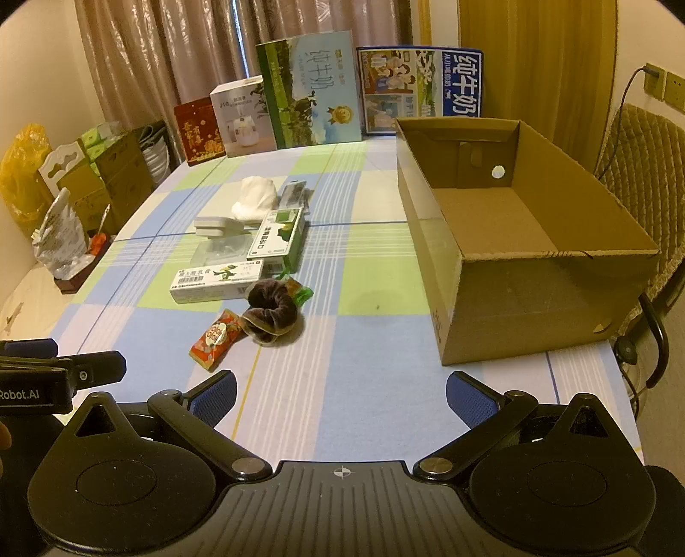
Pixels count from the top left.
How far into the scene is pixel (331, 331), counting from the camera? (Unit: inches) 13
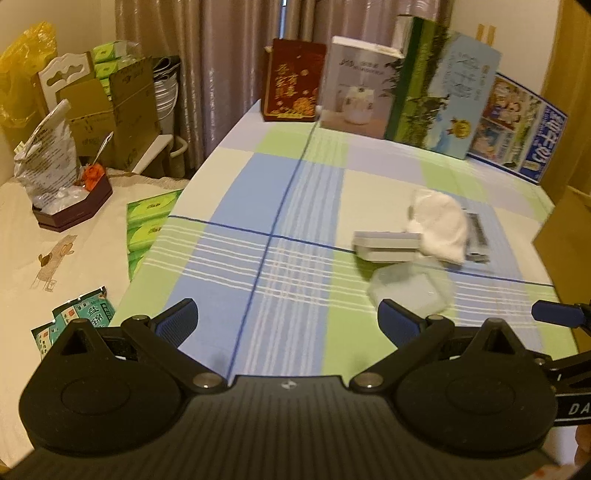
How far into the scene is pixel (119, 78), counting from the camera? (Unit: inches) 28
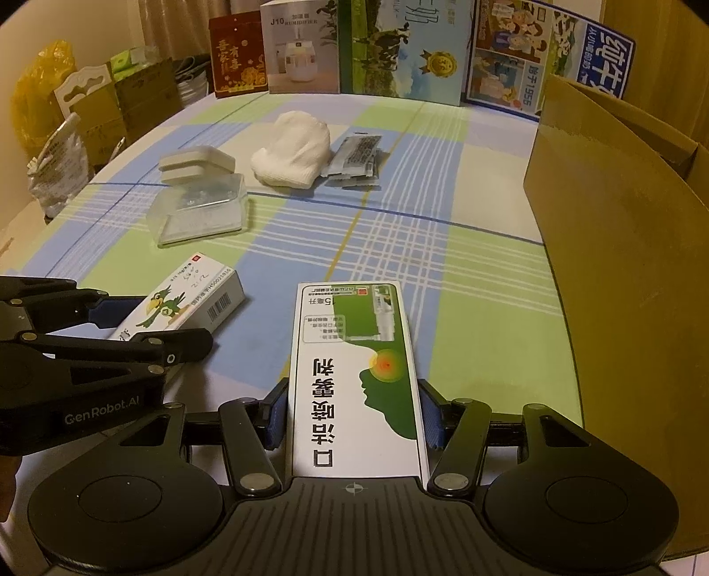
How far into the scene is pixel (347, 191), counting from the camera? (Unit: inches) 11
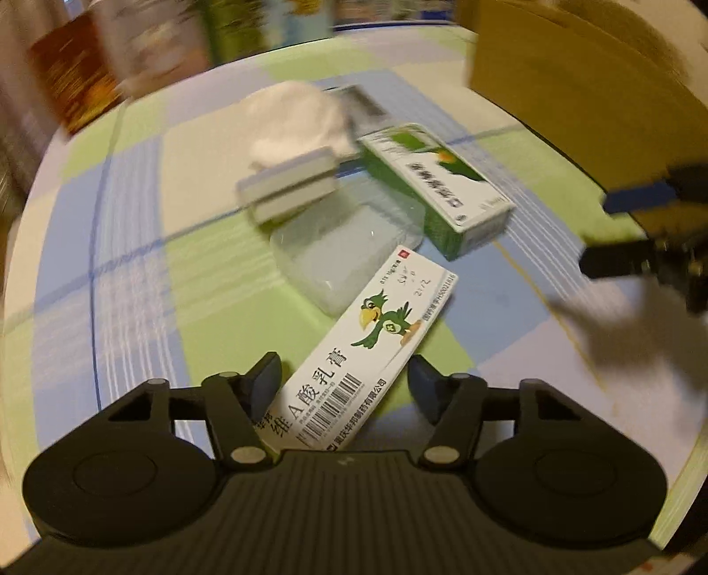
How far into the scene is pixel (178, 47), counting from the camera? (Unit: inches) 13
